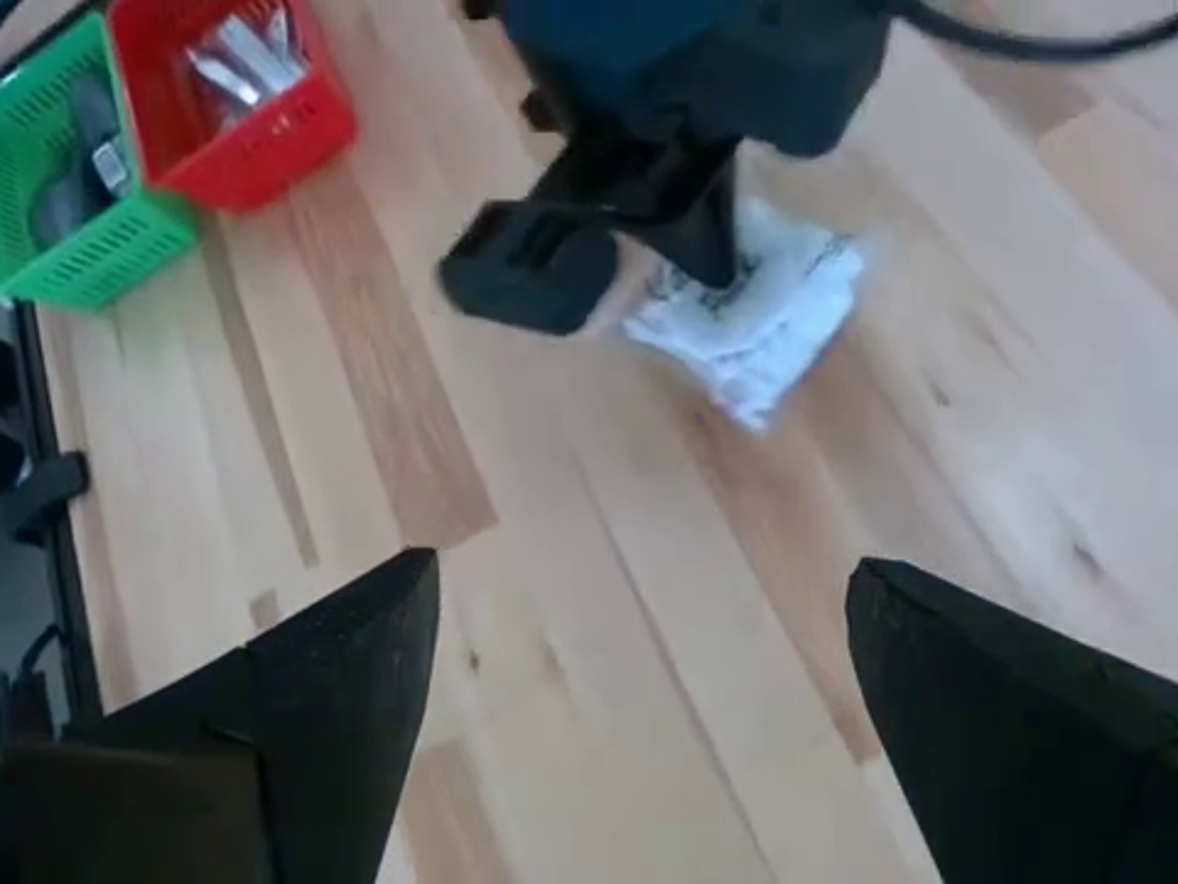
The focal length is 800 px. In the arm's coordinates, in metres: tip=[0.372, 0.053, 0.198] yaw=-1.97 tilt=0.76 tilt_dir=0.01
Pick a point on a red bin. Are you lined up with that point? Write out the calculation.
Red bin: at (227, 168)
Going straight down, the gripper lands at: (794, 664)
Offset right in the picture ~ -0.264 m
Offset up in the picture ~ 0.255 m
Picture right, in the arm's axes = (cos(yaw), sin(yaw)) = (cos(-1.97), sin(-1.97)) = (-0.389, -0.921)
Picture up, in the arm's axes = (-sin(yaw), cos(yaw)) = (0.921, -0.389)
Move = offset right * picture right + offset up * picture up = -0.264 * (-0.389, -0.921) + 0.255 * (0.921, -0.389) = (0.338, 0.144) m
New position = tip + move = (0.372, 0.053) + (0.338, 0.144) = (0.710, 0.197) m
Distance to move = sqrt(0.338**2 + 0.144**2) = 0.367 m
Lined up (within 0.02 m)? 0.367 >= 0.02, so no
